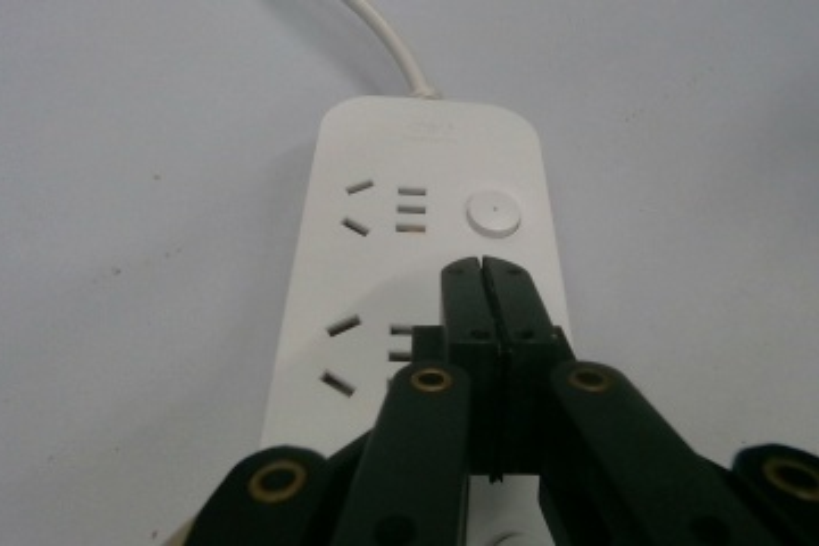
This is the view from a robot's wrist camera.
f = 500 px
**Question:** Find the distance between the round button @ <492, 205> and the camera.
**Answer:** 133mm

**Question:** Give me the width of the round button @ <492, 205>, please.
**Answer:** 14mm

**Question:** i need the depth for the power strip
**Answer:** 137mm

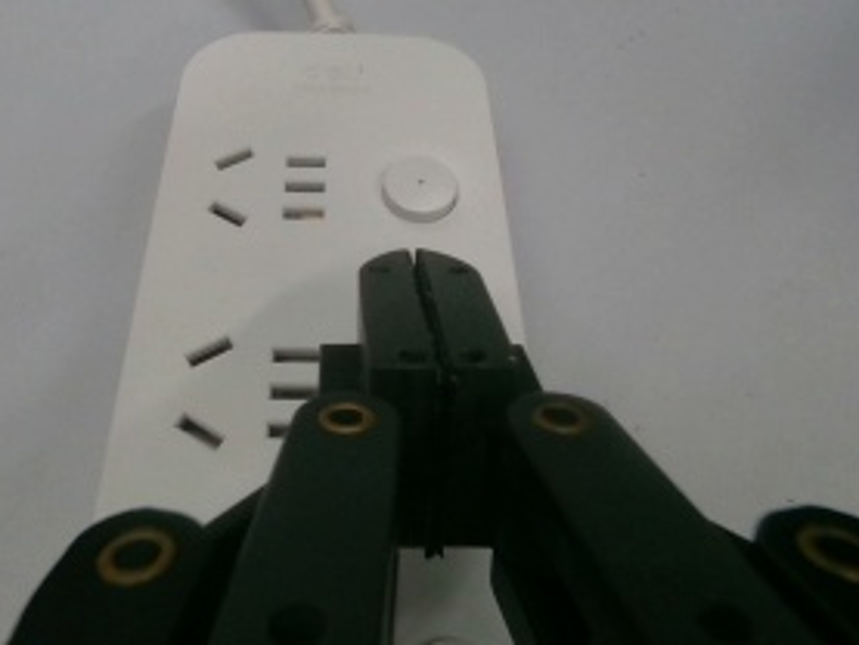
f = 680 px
**Question:** Find the distance between the round button @ <420, 184> and the camera.
**Answer:** 130mm

**Question:** i need the depth for the power strip
**Answer:** 134mm

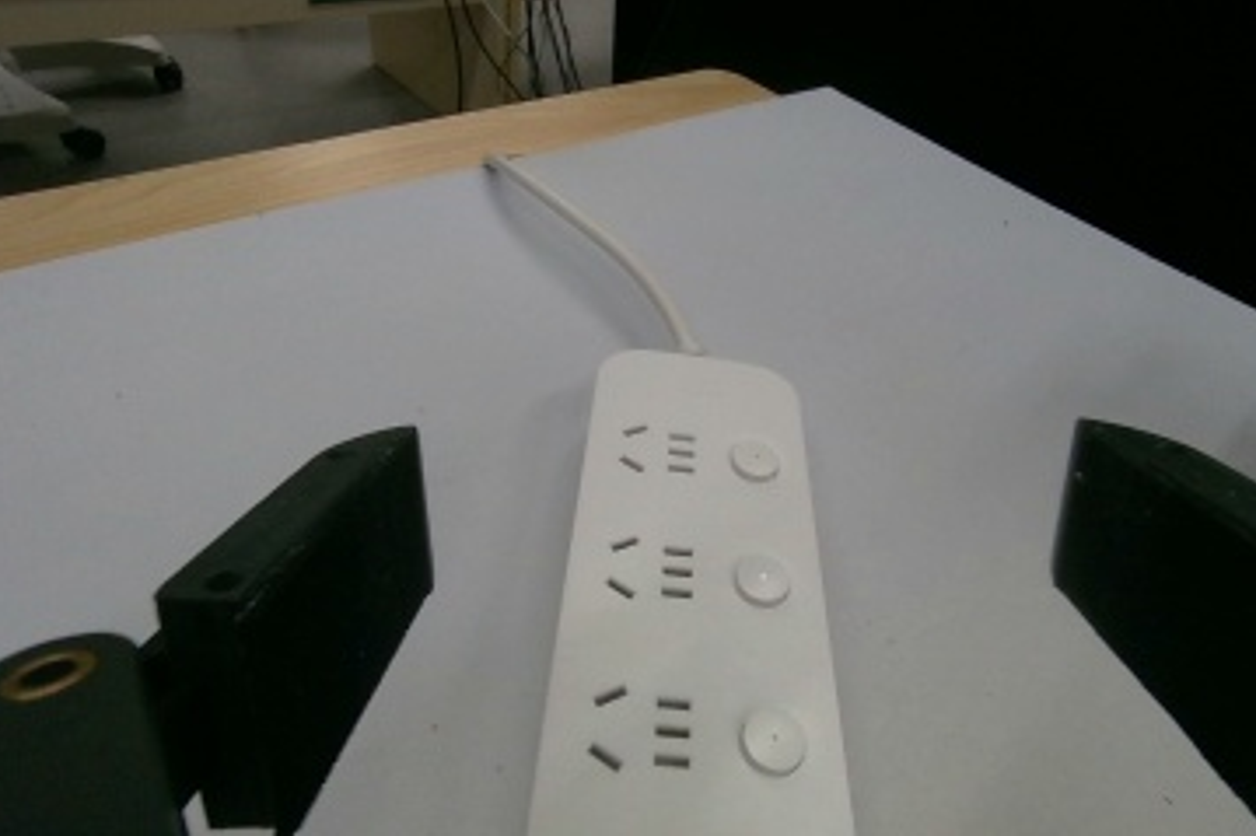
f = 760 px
**Question:** Find the distance between the round button @ <771, 739> and the camera.
**Answer:** 166mm

**Question:** i need the depth for the white power strip
**Answer:** 168mm

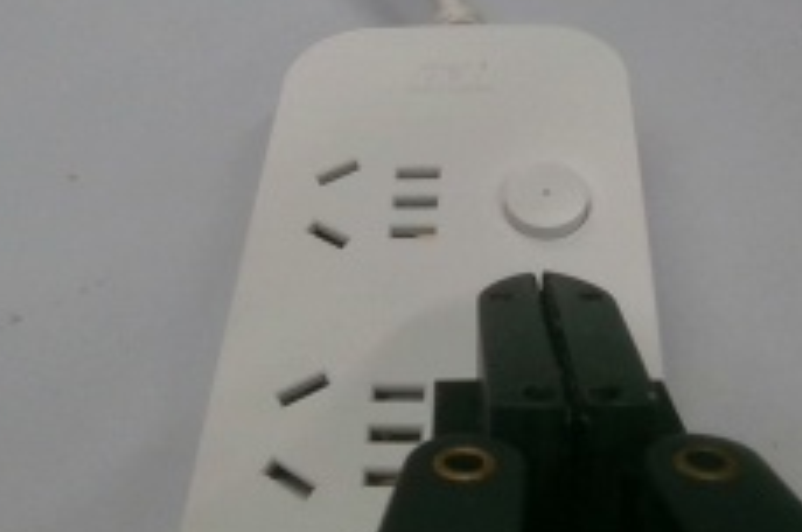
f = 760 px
**Question:** Find the distance between the round button and the camera.
**Answer:** 128mm

**Question:** i need the depth for the white power strip
**Answer:** 133mm

